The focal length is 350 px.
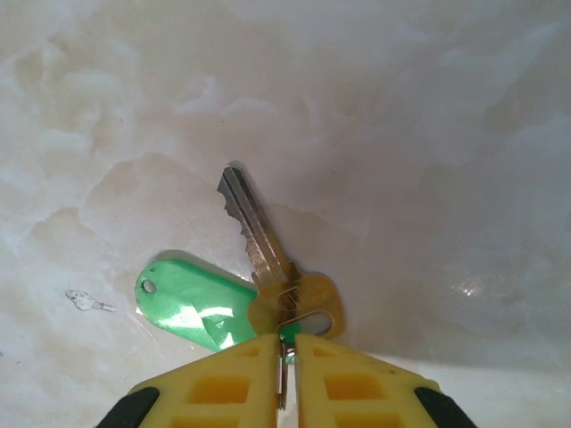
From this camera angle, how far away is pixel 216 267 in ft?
0.317

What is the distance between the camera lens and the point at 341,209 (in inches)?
3.36

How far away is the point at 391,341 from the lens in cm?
9.5

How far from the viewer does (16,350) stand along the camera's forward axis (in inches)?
4.84

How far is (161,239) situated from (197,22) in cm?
5.5

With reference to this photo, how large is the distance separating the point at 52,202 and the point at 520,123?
12.0cm

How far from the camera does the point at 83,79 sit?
8.7 cm

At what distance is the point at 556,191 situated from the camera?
2.97 inches

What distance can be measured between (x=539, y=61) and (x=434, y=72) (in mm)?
20

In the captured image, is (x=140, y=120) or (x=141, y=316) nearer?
(x=140, y=120)

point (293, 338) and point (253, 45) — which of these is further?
point (293, 338)

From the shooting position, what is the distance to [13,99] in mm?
92

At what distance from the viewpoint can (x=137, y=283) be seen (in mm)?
102

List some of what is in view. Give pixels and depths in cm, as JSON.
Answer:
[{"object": "green key", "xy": [254, 232], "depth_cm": 9.1}]

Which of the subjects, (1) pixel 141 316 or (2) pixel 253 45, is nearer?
(2) pixel 253 45

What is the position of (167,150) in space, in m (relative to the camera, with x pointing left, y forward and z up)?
(0.030, 0.089, 0.017)

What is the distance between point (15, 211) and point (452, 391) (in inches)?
5.37

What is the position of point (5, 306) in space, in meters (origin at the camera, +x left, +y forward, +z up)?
(0.094, 0.117, -0.030)
